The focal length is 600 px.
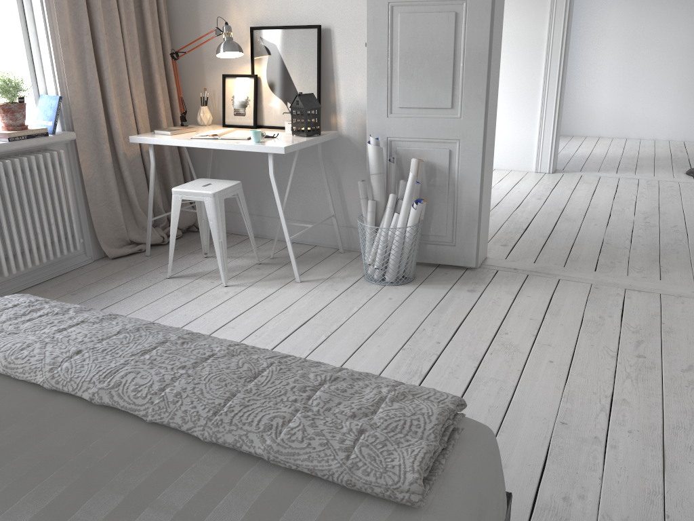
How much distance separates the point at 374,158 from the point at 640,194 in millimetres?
3073

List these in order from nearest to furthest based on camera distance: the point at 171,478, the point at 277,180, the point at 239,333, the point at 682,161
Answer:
the point at 171,478 → the point at 239,333 → the point at 277,180 → the point at 682,161

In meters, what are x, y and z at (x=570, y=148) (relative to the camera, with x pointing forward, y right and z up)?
(7.60, 2.83, 1.39)

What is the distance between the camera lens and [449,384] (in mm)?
2398

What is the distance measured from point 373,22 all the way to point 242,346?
238 cm

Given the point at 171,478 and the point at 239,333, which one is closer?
the point at 171,478

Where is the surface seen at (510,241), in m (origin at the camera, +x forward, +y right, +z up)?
(4.11, 1.12, 0.12)

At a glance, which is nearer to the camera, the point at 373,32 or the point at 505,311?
the point at 505,311

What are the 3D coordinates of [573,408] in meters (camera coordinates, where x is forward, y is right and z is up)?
(2.23, 0.84, -0.56)

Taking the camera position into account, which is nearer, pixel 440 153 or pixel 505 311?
pixel 505 311

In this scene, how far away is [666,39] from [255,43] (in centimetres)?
632

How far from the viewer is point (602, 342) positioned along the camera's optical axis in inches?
107

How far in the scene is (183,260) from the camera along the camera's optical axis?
382 centimetres

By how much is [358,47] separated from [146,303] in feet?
6.19

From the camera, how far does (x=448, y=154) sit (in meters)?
3.40

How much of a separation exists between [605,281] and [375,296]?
4.31ft

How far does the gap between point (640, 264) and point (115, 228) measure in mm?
3286

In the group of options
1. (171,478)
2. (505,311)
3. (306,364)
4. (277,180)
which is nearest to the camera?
(171,478)

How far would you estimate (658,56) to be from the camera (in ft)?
25.7

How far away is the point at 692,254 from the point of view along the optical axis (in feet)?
12.5

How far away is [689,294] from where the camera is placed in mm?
3211

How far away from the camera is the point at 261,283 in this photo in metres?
3.43

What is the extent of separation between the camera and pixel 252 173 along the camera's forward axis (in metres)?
4.13
